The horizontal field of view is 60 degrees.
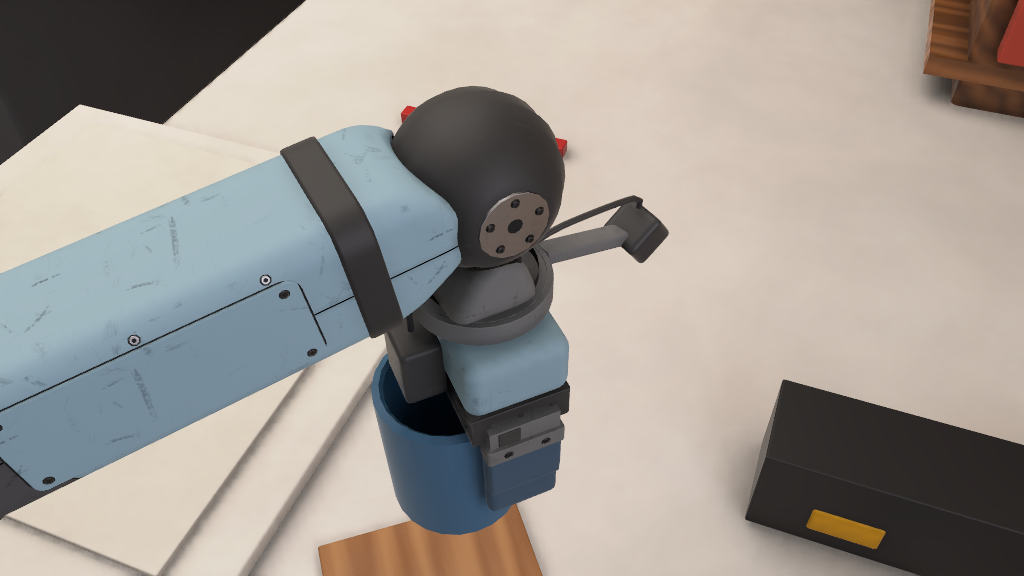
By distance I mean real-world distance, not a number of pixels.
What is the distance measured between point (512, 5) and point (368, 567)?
1032 mm

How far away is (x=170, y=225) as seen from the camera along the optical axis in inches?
13.13

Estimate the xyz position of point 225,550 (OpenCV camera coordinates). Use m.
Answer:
(-0.248, 0.227, 0.763)

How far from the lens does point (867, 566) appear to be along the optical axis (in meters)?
0.767

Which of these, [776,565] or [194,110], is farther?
[194,110]

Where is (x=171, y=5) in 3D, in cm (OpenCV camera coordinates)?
(-95.7, -79.4, 248.1)

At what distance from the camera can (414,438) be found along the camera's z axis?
439 mm

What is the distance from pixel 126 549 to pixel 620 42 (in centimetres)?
102.3

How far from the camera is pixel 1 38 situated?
6.550 ft

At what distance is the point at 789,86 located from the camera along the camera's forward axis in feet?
4.289

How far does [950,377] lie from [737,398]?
22.7 centimetres

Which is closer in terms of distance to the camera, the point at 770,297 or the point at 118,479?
the point at 118,479

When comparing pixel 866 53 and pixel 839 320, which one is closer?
pixel 839 320

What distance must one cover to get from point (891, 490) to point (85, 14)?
2197 mm

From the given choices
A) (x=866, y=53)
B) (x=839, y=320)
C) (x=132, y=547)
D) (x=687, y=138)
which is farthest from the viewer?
(x=866, y=53)

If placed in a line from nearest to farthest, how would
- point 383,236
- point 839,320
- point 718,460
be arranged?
point 383,236, point 718,460, point 839,320

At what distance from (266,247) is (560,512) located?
552 millimetres

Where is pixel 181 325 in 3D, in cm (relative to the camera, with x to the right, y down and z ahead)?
(-11.6, 1.3, 31.1)

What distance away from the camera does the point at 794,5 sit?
148.3cm

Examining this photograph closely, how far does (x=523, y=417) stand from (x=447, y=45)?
1.075 metres

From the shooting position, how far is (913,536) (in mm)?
728

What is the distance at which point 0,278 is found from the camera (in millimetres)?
326

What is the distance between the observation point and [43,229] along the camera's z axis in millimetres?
1053
